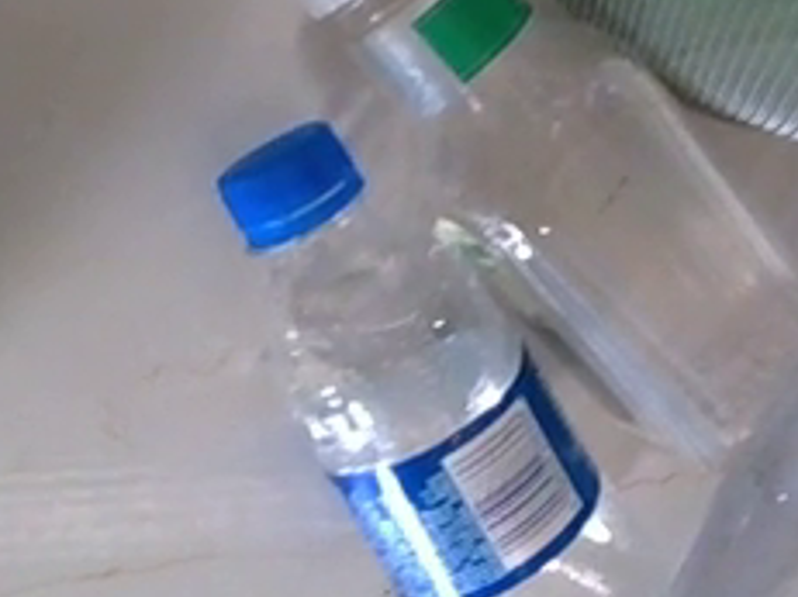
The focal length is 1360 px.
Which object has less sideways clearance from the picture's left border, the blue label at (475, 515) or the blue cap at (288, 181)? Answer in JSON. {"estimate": "the blue cap"}
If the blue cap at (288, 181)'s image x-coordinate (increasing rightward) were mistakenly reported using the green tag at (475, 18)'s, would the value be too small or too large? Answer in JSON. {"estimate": "too large"}
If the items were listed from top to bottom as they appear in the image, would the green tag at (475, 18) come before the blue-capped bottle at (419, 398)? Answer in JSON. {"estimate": "yes"}
